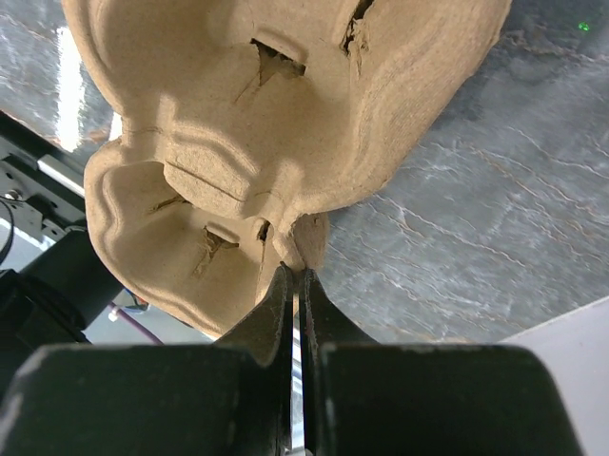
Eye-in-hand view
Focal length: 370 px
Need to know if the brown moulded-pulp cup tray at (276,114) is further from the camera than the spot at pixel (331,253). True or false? false
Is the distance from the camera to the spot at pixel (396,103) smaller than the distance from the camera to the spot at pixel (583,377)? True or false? true
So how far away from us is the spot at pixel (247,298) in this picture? Somewhere near 188 mm.
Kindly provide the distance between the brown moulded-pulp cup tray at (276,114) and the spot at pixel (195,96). Estimated: 27 mm.
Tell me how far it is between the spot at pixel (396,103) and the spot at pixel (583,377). 232 mm
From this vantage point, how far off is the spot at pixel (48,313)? It's about 239 mm away.
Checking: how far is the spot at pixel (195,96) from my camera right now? 123 mm or so.
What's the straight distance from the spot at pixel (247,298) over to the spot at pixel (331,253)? Estimated: 69 mm.
